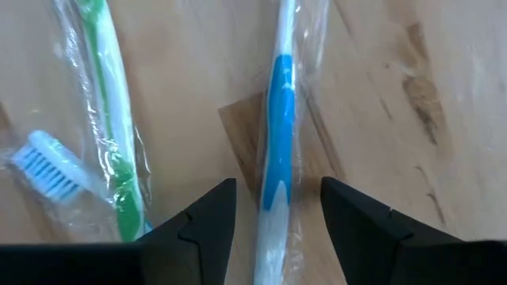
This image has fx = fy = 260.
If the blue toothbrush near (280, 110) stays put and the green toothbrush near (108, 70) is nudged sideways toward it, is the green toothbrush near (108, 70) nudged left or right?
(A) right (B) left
A
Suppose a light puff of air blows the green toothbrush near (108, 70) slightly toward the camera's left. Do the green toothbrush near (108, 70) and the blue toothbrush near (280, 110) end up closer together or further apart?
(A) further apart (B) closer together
A
